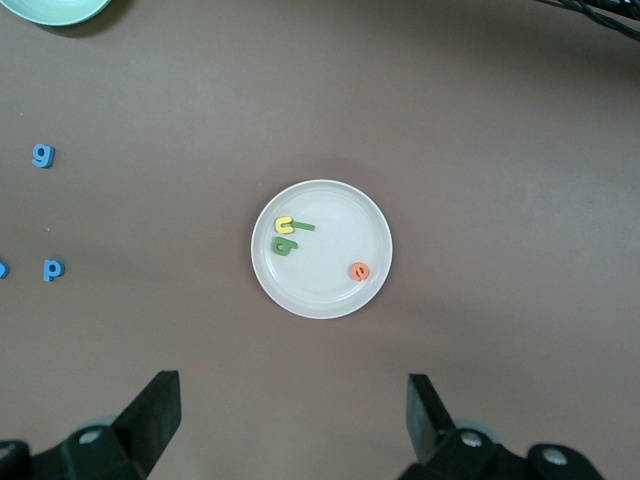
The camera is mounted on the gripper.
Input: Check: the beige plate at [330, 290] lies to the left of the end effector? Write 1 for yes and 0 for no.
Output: 0
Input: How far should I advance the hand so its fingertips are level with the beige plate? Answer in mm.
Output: 401
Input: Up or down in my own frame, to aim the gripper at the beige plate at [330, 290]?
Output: down
